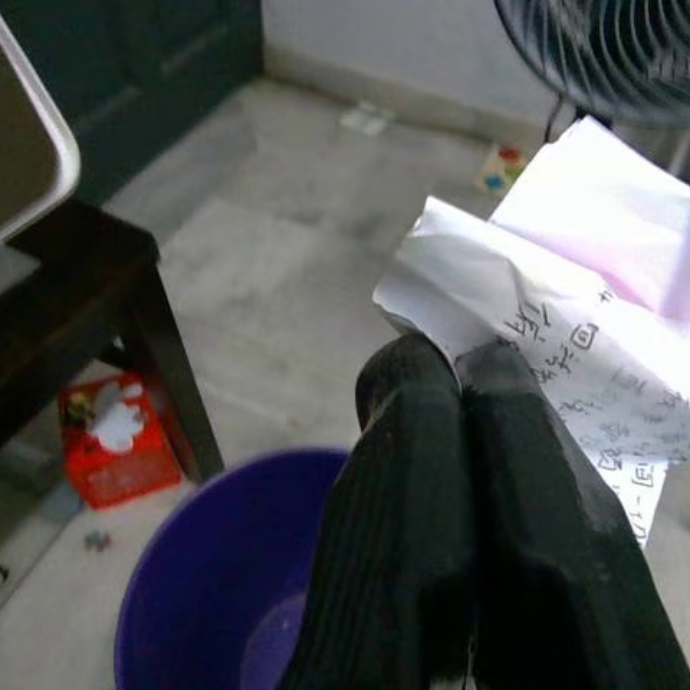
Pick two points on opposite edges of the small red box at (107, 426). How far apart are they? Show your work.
True size: about 15.5 cm
Endpoints: (92, 383), (132, 497)
Size in pixels = sqrt((132 - 92)^2 + (497 - 383)^2) = 121 px
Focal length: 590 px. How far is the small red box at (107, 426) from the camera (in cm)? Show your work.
Depth = focal length * true size / size in pixels = 590 * 15.5 / 121 = 75.6 cm
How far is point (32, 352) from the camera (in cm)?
39.1
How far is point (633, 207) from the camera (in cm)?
9.9
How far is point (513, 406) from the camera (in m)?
0.071
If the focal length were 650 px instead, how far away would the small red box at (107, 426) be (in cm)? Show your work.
Depth = focal length * true size / size in pixels = 650 * 15.5 / 121 = 83.3 cm
